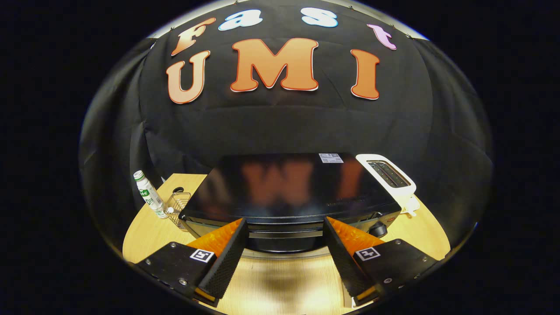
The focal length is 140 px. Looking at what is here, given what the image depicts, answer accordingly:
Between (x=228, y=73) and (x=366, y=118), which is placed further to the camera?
(x=366, y=118)

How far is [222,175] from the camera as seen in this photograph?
23.9 cm

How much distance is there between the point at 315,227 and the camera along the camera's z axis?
152 millimetres

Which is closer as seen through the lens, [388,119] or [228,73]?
[228,73]

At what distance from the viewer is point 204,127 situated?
561mm

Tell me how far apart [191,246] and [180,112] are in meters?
0.718

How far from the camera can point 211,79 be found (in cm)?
43.7

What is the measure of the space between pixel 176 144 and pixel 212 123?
297mm

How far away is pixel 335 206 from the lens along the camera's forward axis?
6.66 inches

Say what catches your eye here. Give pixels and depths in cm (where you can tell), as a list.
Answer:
- small wire basket (177, 205)
- round knob (379, 229): 16.3 cm
- small white label (331, 158): 30.1 cm
- toaster oven (288, 192): 19.8 cm
- long handle (286, 234): 15.2 cm
- plastic bottle (148, 194)

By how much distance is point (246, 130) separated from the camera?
1.873 ft

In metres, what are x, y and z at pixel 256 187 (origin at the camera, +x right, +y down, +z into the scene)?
(-0.041, 0.042, 0.207)

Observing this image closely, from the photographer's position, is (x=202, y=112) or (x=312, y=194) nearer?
(x=312, y=194)

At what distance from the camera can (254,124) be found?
0.556 m

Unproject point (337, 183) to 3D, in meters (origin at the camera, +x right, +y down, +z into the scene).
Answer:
(0.085, 0.036, 0.216)

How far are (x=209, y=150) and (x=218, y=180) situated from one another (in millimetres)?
484

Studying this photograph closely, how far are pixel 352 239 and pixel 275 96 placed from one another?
1.808ft

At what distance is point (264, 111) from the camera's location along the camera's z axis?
52.8cm
